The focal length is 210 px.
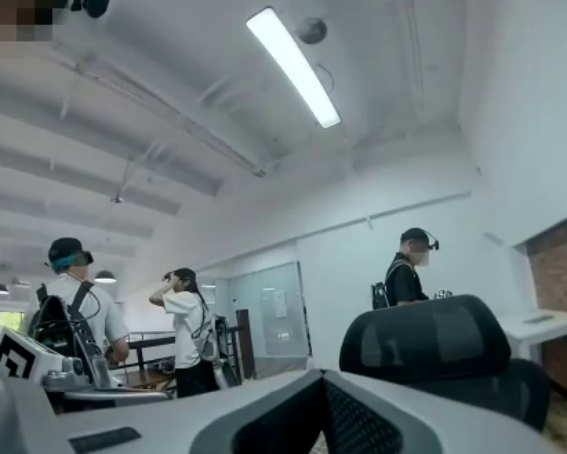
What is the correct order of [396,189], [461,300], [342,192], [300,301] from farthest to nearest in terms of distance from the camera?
[300,301], [342,192], [396,189], [461,300]

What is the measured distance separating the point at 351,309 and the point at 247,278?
3646 millimetres

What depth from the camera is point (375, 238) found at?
2.251 meters

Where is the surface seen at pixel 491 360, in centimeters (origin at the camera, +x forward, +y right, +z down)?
(20.9, 37.4, 22.7)

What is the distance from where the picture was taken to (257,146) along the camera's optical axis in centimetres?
301.8

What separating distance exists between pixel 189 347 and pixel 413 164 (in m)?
2.911

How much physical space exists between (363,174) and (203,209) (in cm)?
318.0

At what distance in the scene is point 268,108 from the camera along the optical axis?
7.932 ft

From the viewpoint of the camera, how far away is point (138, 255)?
5905 millimetres

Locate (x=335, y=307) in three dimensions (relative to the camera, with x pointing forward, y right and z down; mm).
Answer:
(2299, 615, 950)

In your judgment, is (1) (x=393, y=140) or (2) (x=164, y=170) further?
(2) (x=164, y=170)

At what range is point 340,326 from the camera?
86.56 inches

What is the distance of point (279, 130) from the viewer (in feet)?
9.065

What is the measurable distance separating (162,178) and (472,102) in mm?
4238

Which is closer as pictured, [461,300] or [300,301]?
[461,300]

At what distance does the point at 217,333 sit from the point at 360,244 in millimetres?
1787

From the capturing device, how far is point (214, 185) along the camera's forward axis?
4.044 meters

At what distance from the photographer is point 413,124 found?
7.432 feet

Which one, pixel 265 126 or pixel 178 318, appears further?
pixel 265 126

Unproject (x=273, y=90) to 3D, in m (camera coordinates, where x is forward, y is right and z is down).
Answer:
(2.181, -0.144, -1.490)

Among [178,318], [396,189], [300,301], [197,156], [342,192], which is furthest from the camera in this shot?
[300,301]

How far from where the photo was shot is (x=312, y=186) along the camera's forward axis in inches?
114.59

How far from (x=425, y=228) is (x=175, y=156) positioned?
3.523m
